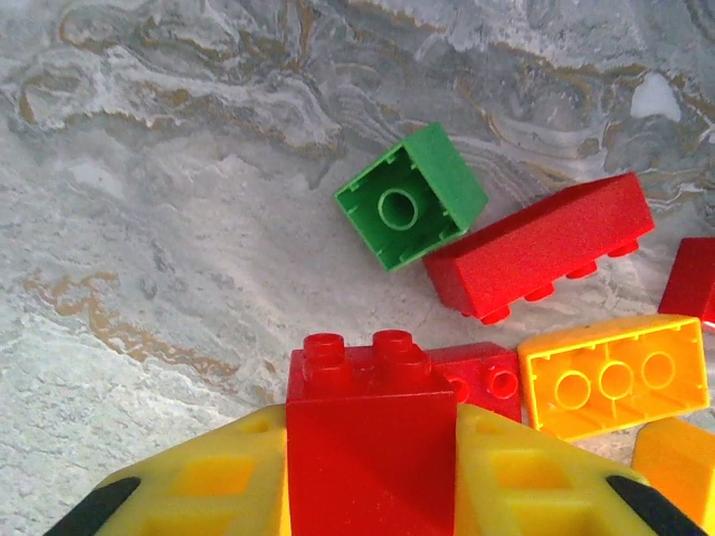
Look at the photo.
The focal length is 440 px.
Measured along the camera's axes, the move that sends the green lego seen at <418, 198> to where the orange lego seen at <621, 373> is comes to 2.8 inches to the right, 2.2 inches down and 0.6 inches forward.
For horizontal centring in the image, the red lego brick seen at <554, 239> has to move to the left.
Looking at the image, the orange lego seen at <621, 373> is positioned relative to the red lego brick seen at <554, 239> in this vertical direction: down.
